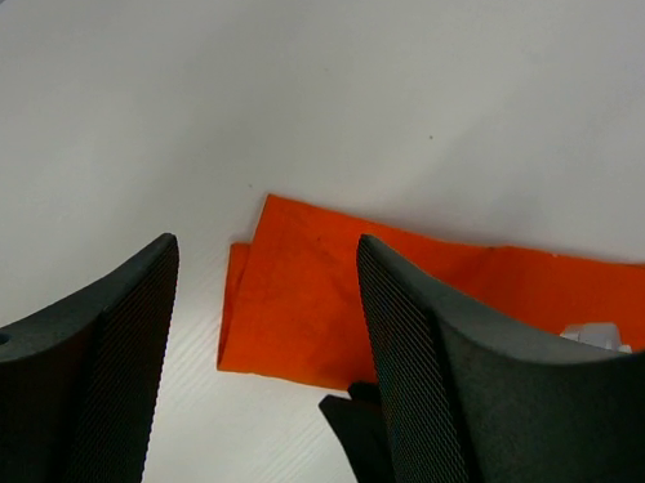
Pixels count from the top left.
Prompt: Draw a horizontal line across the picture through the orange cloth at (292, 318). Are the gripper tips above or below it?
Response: above

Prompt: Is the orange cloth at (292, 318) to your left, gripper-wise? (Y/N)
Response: N

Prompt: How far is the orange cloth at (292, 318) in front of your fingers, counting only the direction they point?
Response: 3.6in

